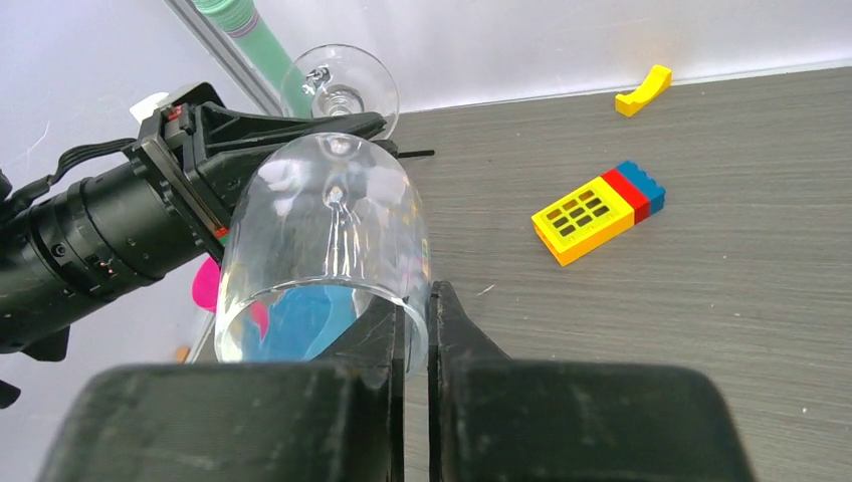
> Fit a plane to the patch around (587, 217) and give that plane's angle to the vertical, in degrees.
88 deg
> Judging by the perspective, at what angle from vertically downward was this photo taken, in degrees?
40 deg
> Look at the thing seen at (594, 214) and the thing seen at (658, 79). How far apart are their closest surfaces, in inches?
5.2 in
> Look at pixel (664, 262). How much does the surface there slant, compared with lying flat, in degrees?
0 deg
